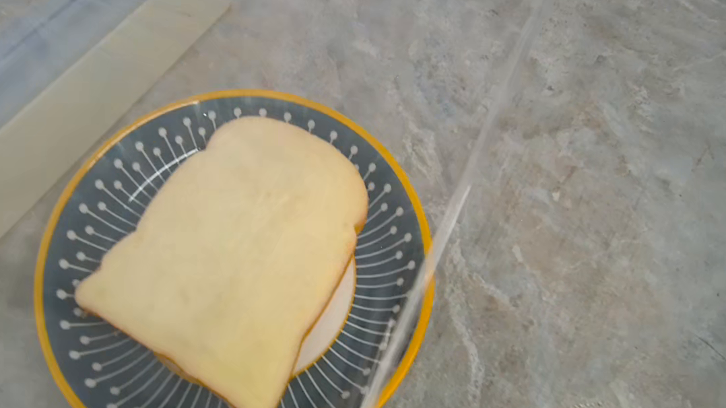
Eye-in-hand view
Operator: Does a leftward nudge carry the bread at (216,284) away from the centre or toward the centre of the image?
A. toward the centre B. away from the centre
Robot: B.
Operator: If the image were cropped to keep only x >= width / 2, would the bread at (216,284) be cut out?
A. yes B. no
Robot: A.
